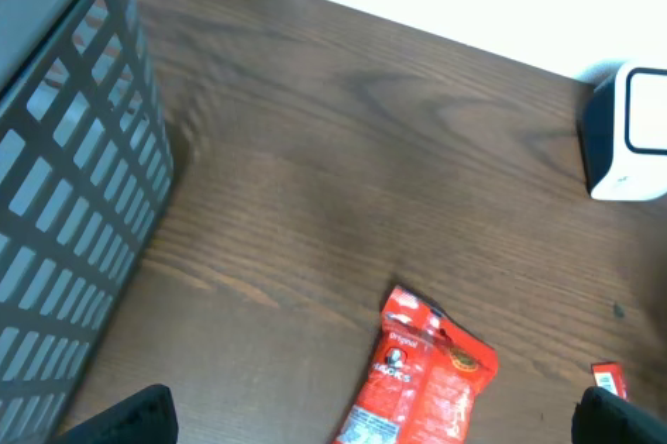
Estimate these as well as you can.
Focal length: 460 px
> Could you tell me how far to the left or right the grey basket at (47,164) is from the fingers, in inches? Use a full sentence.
Taken left-right from the claw, the grey basket at (47,164) is located 5.7 inches left.
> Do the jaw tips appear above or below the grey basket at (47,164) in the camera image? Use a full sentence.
In the camera image, the jaw tips are below the grey basket at (47,164).
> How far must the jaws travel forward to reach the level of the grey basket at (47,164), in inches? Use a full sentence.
Looking down the gripper's axis, the fingertips are behind the grey basket at (47,164) by 5.0 inches.
